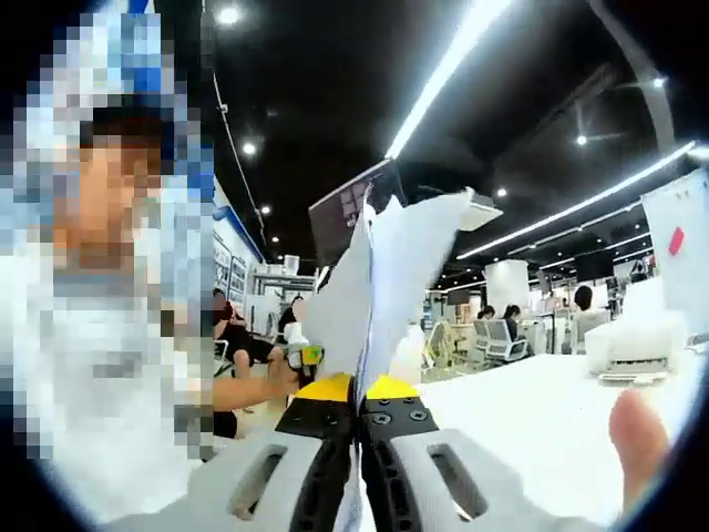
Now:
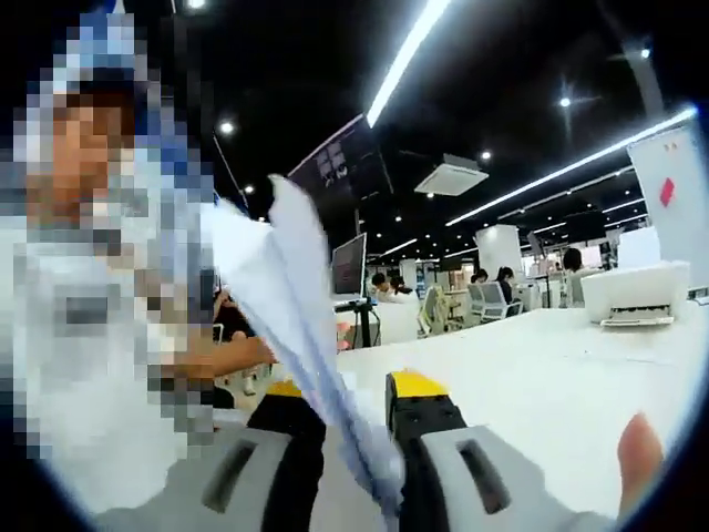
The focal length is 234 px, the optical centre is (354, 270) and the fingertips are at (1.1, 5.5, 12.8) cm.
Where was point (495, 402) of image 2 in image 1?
[497, 438]
